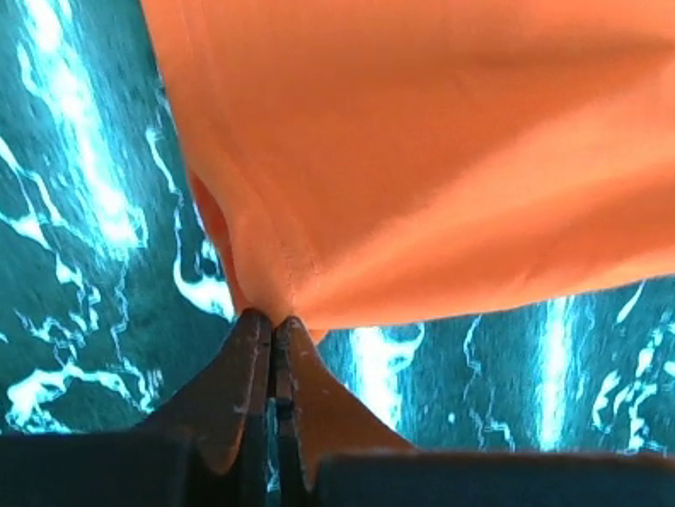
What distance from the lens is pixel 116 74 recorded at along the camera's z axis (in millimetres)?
193

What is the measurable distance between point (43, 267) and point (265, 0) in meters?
0.12

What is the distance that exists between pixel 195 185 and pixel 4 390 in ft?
0.37

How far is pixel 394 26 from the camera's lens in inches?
8.11

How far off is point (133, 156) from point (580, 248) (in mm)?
167

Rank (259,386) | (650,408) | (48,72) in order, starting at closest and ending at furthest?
(259,386) → (48,72) → (650,408)

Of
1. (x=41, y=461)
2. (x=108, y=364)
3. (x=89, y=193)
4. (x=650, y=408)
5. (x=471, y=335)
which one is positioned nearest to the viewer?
(x=41, y=461)

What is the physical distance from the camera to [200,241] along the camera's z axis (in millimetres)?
229

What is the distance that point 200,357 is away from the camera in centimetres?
25.7

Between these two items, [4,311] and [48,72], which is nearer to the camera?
[48,72]

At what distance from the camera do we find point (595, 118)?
0.23m

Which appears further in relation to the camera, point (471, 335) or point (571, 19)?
point (471, 335)

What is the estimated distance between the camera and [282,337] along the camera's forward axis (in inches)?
4.80

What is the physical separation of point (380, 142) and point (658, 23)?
0.331 feet

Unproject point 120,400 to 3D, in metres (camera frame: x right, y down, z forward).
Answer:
(-0.086, 0.058, 0.258)

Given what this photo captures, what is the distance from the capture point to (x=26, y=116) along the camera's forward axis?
0.19 metres

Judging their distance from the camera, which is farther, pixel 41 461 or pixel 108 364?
pixel 108 364

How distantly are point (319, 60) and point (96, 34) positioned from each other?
0.07m

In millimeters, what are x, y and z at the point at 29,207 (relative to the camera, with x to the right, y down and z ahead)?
(-100, -15, 207)

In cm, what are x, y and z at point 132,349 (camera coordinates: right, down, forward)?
(-7.8, 3.6, 24.6)

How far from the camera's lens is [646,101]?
0.23 metres

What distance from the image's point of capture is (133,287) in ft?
0.76

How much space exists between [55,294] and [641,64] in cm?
21.6
